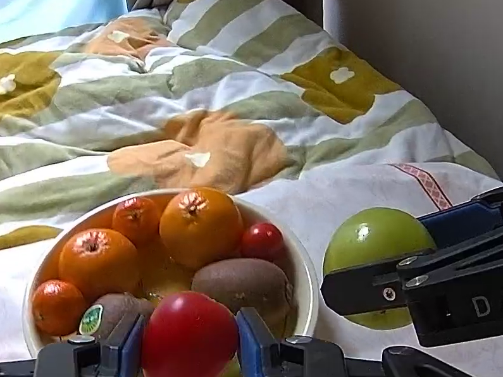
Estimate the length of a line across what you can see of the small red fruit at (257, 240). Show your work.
True size ≈ 3.0 cm
Endpoints: (242, 238), (284, 244)
Size in the image = sqrt((284 - 242)^2 + (244 - 238)^2) = 42 px
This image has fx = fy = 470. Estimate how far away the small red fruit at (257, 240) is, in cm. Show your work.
Distance = focal length * true size / size in the image = 470 * 3.0 / 42 = 33.6 cm
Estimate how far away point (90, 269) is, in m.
0.312
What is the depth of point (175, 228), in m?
0.334
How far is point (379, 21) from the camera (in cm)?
113.3
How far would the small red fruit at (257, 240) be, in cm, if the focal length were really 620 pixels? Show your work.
Distance = focal length * true size / size in the image = 620 * 3.0 / 42 = 44.3 cm
